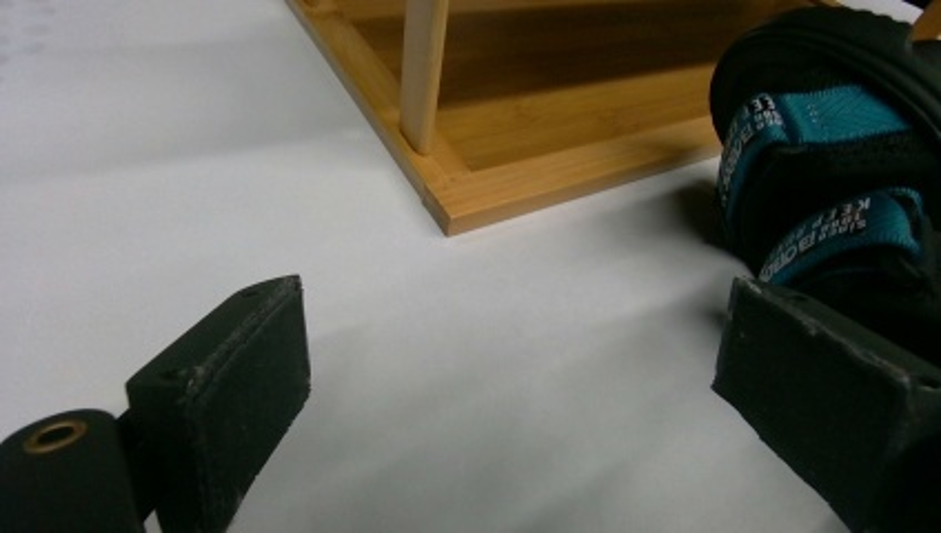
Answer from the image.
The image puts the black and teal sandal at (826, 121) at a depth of 14.5 cm.
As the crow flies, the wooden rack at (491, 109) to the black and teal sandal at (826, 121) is 13.1 cm.
